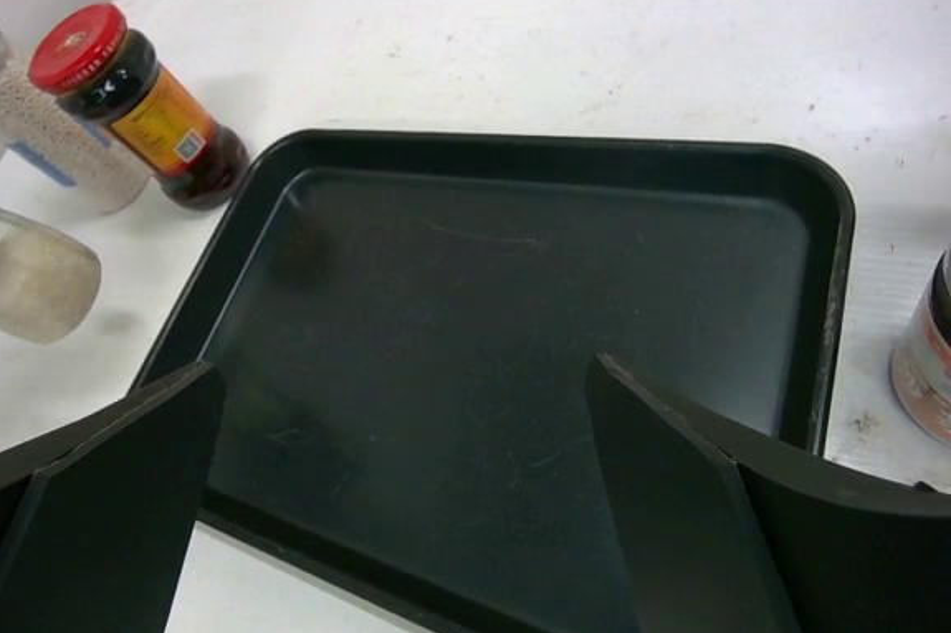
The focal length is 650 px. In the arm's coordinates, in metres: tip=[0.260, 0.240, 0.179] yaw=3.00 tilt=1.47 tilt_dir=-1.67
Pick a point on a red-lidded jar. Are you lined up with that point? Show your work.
Red-lidded jar: at (108, 76)
Where the gripper would land if lowered vertically: (565, 527)
Error right in the image ~ -0.202 m
Error up in the image ~ 0.240 m
Image right, in the arm's axes = (cos(yaw), sin(yaw)) = (cos(3.00), sin(3.00)) = (-0.990, 0.141)
Image up, in the arm's axes = (-sin(yaw), cos(yaw)) = (-0.141, -0.990)
Move = error right * image right + error up * image up = -0.202 * (-0.990, 0.141) + 0.240 * (-0.141, -0.990) = (0.166, -0.266) m
New position = tip + move = (0.260, 0.240) + (0.166, -0.266) = (0.426, -0.026) m
Distance to move = sqrt(0.166**2 + (-0.266)**2) = 0.314 m
Lined up (within 0.02 m)? 0.314 >= 0.02, so no
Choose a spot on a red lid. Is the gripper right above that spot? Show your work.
Red lid: at (81, 43)
Where the gripper would land if lowered vertically: (565, 527)
Error right in the image ~ -0.210 m
Error up in the image ~ 0.254 m
Image right, in the arm's axes = (cos(yaw), sin(yaw)) = (cos(3.00), sin(3.00)) = (-0.990, 0.141)
Image up, in the arm's axes = (-sin(yaw), cos(yaw)) = (-0.141, -0.990)
Move = error right * image right + error up * image up = -0.210 * (-0.990, 0.141) + 0.254 * (-0.141, -0.990) = (0.172, -0.281) m
New position = tip + move = (0.260, 0.240) + (0.172, -0.281) = (0.432, -0.041) m
Distance to move = sqrt(0.172**2 + (-0.281)**2) = 0.329 m
Lined up (within 0.02 m)? 0.329 >= 0.02, so no
